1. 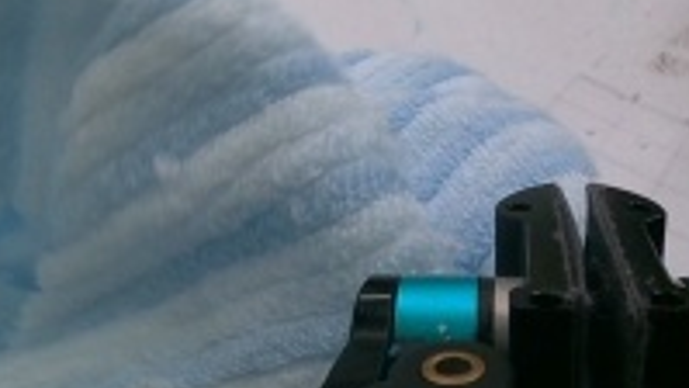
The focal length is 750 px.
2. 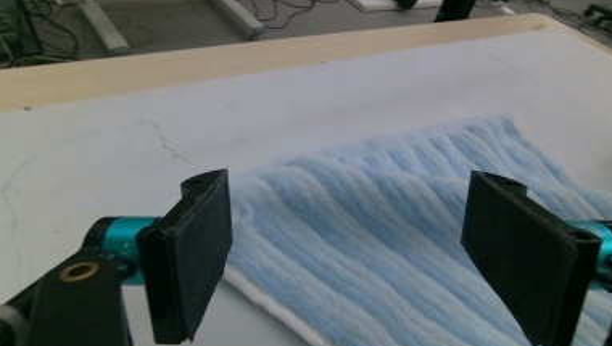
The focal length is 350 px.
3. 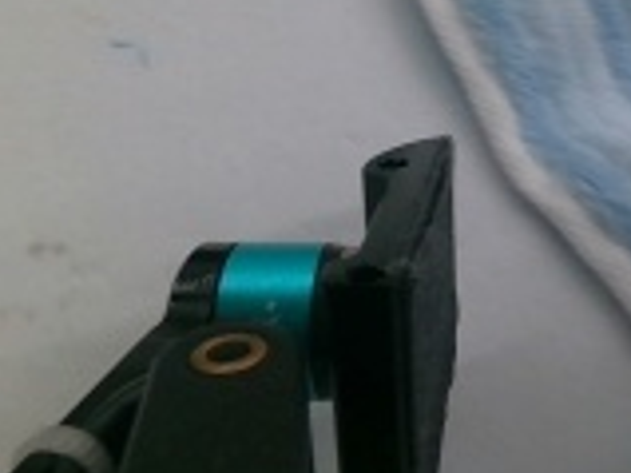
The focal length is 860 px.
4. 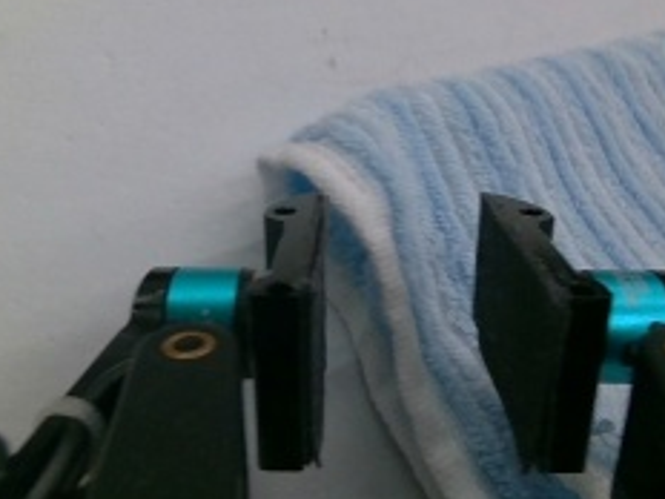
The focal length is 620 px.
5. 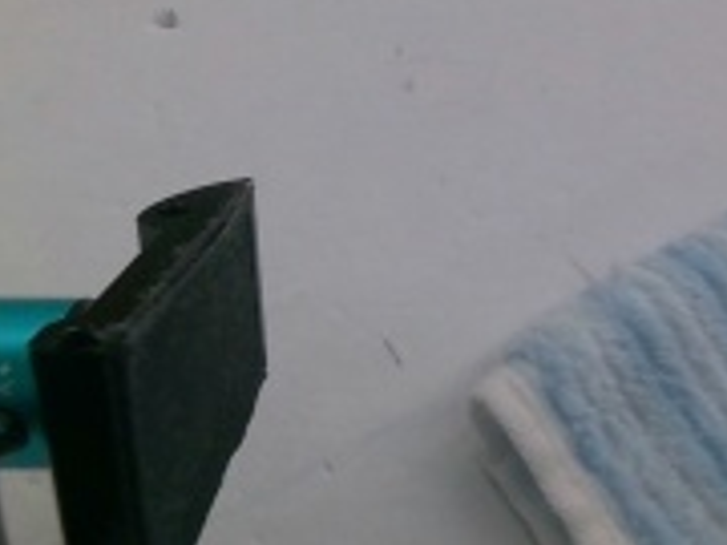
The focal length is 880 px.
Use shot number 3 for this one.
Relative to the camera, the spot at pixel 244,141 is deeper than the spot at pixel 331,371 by 5.5 centimeters.
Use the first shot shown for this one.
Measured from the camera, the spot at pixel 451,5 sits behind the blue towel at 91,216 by 17.7 centimeters.
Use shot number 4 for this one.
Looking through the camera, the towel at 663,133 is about 18.1 centimeters away.
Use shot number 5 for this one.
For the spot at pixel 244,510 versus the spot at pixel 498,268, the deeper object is the spot at pixel 498,268.
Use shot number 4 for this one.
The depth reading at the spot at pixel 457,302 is 11.3 centimeters.
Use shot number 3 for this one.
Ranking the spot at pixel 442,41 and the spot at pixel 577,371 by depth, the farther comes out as the spot at pixel 442,41.
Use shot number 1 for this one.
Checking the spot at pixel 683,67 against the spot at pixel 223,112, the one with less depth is the spot at pixel 223,112.
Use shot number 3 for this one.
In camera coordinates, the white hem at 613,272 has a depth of 12.0 centimeters.
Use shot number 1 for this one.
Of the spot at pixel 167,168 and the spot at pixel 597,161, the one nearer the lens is the spot at pixel 167,168.
